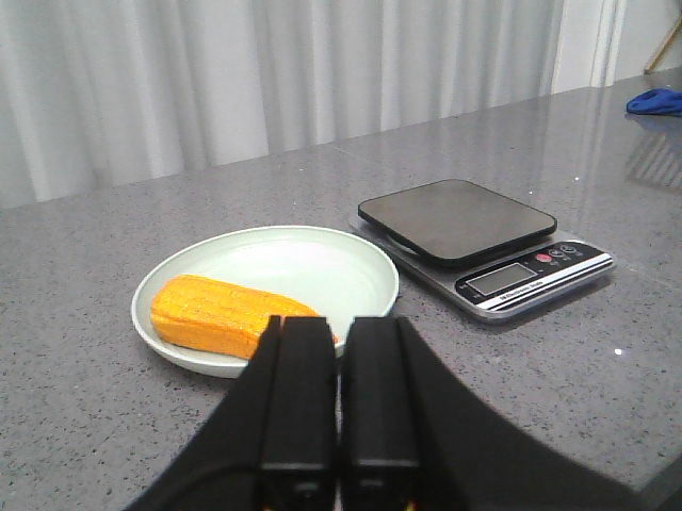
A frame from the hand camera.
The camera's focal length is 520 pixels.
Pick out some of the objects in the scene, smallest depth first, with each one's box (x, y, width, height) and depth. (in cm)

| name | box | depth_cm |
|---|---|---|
| digital kitchen scale | [351, 180, 264, 143] | 42.6 |
| white plate | [131, 226, 268, 152] | 44.5 |
| blue cloth | [627, 88, 55, 29] | 92.0 |

